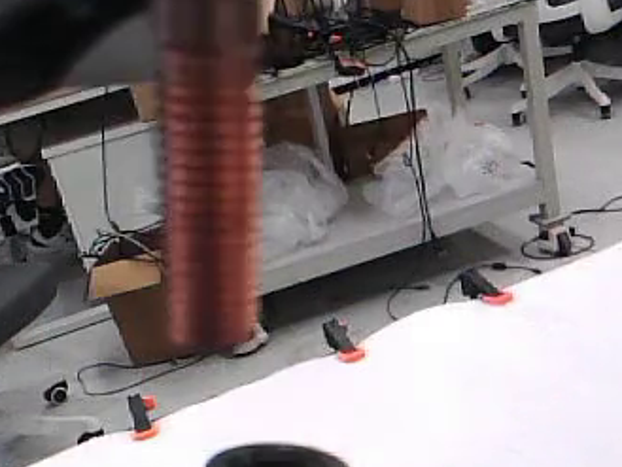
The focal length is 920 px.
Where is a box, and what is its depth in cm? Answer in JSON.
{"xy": [125, 278], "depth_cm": 263.4}
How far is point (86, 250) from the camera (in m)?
2.963
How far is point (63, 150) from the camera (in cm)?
291.4
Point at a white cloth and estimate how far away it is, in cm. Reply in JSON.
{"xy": [617, 458], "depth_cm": 52.4}
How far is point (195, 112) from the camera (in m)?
0.091
